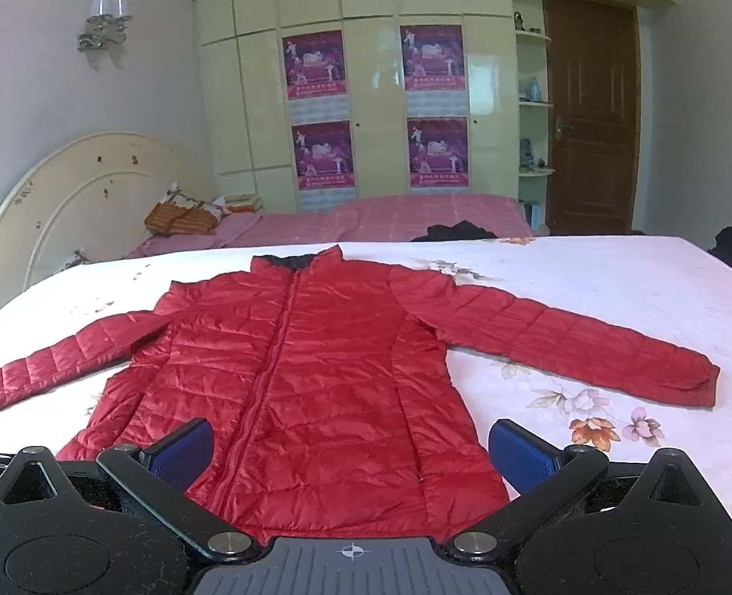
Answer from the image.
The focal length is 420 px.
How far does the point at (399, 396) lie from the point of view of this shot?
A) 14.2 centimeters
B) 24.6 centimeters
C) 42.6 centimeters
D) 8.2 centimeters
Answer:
C) 42.6 centimeters
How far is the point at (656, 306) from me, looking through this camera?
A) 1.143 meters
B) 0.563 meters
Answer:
B) 0.563 meters
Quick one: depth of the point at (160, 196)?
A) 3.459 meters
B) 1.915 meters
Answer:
B) 1.915 meters
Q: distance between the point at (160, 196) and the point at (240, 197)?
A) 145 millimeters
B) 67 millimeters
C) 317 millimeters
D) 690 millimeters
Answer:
D) 690 millimeters
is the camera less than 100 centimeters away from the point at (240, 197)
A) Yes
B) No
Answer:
B) No
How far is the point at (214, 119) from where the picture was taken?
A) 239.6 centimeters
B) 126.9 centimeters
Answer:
A) 239.6 centimeters
